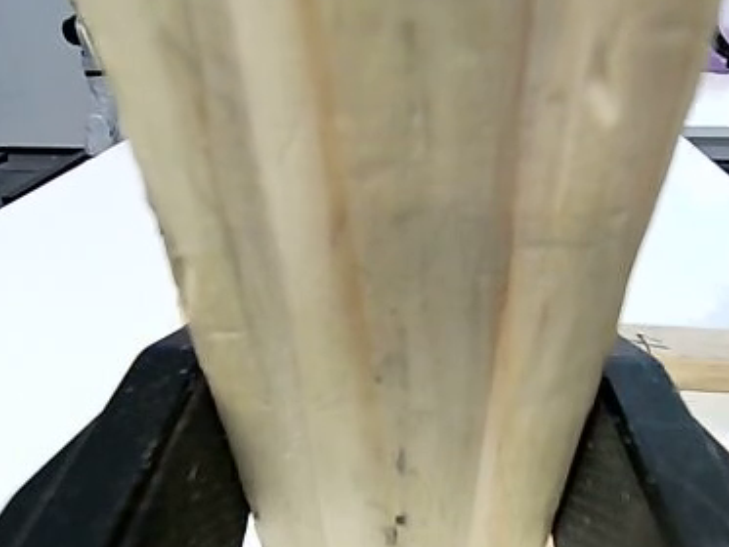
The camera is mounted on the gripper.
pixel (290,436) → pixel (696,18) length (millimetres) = 55
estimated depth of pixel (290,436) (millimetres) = 67
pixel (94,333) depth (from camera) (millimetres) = 370
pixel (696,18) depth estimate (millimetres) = 41
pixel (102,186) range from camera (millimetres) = 589
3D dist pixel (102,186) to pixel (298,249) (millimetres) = 593
